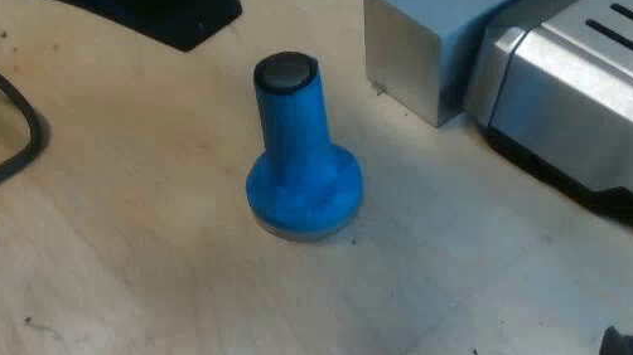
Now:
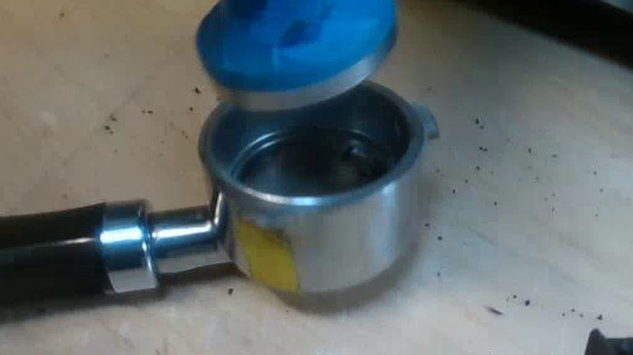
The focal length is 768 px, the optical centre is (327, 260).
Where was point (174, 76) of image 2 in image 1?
[454, 328]
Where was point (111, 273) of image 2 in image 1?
out of view
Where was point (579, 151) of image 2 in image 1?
out of view
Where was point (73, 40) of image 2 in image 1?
[362, 269]
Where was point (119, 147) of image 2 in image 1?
out of view
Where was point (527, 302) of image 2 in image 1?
out of view
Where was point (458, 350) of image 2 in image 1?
out of view
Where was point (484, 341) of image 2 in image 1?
out of view
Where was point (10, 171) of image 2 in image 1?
out of view
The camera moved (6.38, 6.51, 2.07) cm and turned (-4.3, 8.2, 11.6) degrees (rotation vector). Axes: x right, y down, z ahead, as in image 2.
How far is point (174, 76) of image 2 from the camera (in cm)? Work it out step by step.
Same point in image 1: (454, 328)
Lens distortion: small
With the camera's turn undone = (454, 328) rotated by (4.3, -8.2, -11.6) degrees = (349, 254)
Disparity in y = 254 - 76 = 178 px
Pixels from centre = 254 - 260 = -6 px
Depth = (focal length * move down - pixels from centre * move ahead) / disparity = (768 * 6.51 - (-6) * 2.07) / 178 = (4999.68 - (-12.42)) / 178 = 5012.1 / 178 = 28.2 cm
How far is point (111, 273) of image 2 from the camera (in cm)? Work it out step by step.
Same point in image 1: out of view, so can't triangulate
Depth: about 20.9 cm
